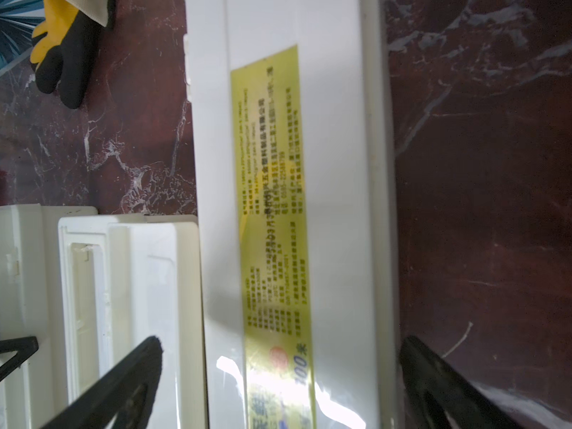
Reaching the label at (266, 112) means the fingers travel 0.2 in left, 3.1 in up and 1.3 in forward.
